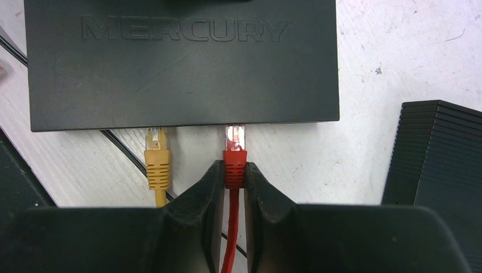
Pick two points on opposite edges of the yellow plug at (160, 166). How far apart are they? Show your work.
Real size ≈ 1.3 cm
Edge pixels: (146, 168), (170, 165)
Size in the image = √((170 - 146)² + (168 - 165)²) = 24 px
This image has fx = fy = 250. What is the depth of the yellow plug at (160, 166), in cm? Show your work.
Depth = focal length · real size / size in the image = 250 · 1.3 / 24 = 13.5 cm
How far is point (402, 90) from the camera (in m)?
0.17
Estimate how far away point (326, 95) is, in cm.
13.9
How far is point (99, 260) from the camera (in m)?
0.03
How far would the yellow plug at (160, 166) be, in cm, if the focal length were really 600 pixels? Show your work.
Depth = focal length · real size / size in the image = 600 · 1.3 / 24 = 32.5 cm
